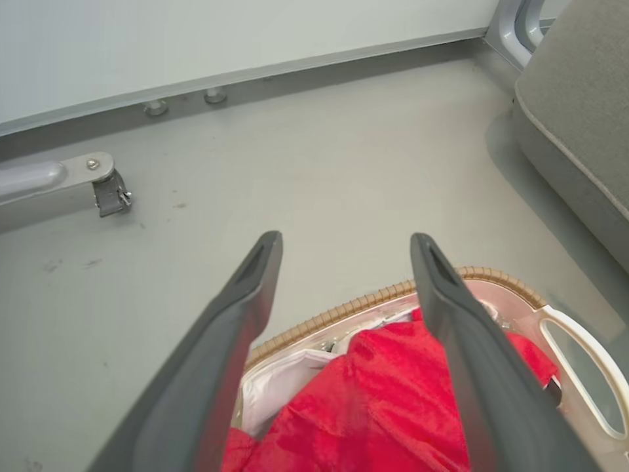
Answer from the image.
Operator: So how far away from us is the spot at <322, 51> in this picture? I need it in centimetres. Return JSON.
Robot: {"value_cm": 52.4}
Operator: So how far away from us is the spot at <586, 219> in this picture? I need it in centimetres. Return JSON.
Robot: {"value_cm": 40.8}
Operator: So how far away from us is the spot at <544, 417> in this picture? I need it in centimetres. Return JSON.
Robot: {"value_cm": 5.2}
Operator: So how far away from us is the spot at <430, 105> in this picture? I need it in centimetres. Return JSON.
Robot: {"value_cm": 59.0}
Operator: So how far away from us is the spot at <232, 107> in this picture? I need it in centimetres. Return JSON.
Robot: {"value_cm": 57.9}
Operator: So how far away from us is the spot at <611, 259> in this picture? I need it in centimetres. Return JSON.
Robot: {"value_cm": 43.6}
